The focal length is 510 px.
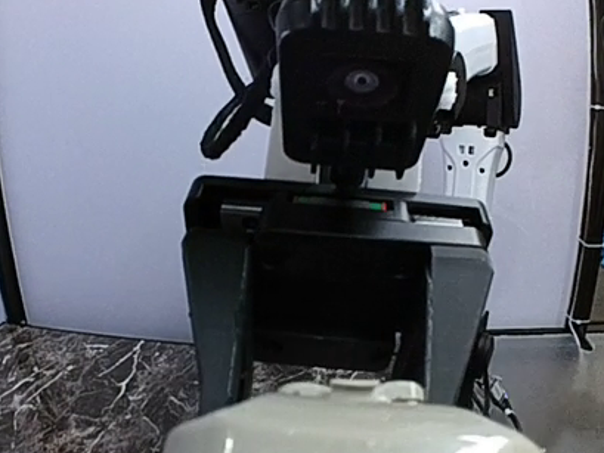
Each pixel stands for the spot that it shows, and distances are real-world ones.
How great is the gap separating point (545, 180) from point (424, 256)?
646 mm

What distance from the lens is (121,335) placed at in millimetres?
875

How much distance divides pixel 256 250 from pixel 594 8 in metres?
0.703

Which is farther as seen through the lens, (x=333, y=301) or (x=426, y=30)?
(x=333, y=301)

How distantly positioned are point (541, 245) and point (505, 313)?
124mm

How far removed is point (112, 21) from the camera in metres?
0.712

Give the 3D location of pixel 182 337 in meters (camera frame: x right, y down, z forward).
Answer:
(-0.208, 0.195, 0.857)

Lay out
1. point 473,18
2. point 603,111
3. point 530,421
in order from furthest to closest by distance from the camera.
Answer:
point 603,111 → point 530,421 → point 473,18

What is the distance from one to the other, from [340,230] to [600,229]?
69.7 centimetres

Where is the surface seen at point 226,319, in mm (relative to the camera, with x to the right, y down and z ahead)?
(-20, 25, 131)

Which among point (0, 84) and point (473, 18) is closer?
point (473, 18)

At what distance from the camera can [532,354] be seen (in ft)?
2.277

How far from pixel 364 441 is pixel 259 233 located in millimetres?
102

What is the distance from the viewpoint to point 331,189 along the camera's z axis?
16.5cm

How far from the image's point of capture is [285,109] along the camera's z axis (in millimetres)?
115

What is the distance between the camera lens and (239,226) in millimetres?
161

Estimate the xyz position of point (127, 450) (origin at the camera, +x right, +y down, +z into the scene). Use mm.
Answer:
(-195, 259, 517)

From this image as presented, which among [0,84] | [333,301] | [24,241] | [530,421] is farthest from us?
[24,241]

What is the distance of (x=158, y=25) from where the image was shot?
706 mm

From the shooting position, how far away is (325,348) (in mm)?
174

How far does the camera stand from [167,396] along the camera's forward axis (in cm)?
62.8

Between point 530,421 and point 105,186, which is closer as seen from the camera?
point 530,421

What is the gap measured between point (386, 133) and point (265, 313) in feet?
0.261
